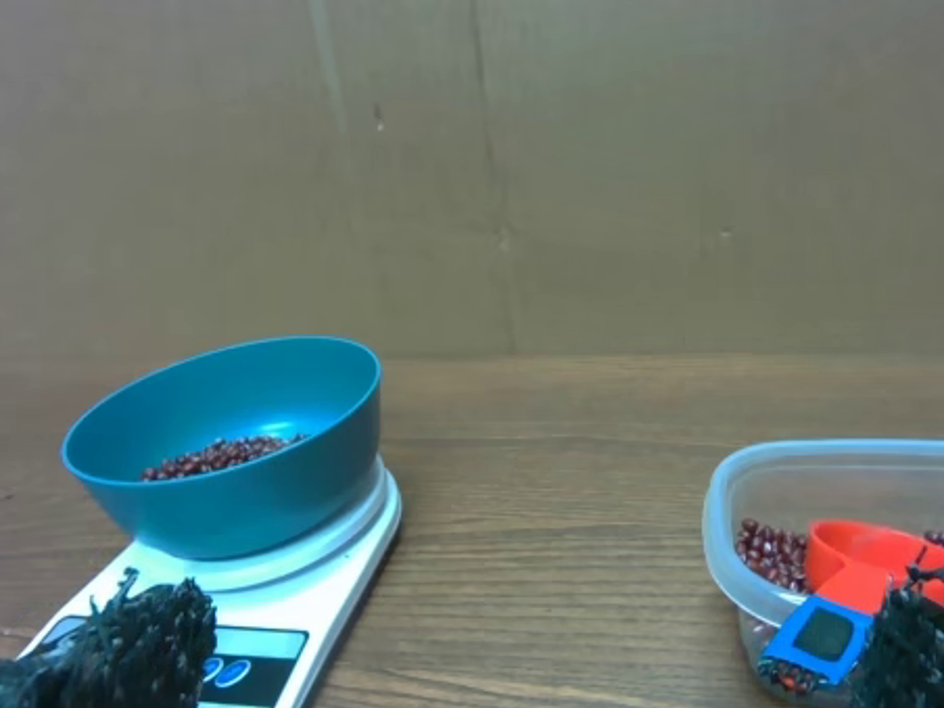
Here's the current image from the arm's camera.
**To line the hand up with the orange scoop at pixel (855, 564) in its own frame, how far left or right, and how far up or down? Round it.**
Shift 5 in to the right and 4 in down.

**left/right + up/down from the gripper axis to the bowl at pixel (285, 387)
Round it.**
To line the gripper up with the bowl at pixel (285, 387) in its own frame, it should move 7 in to the left and 5 in down.

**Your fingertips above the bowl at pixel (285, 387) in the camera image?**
No.

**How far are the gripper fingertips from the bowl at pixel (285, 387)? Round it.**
16 in away.

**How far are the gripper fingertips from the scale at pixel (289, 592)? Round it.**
12 in away.

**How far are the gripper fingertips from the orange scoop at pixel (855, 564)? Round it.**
8 in away.

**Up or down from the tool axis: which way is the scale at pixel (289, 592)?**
In the gripper's frame, the vertical direction toward the scale at pixel (289, 592) is down.

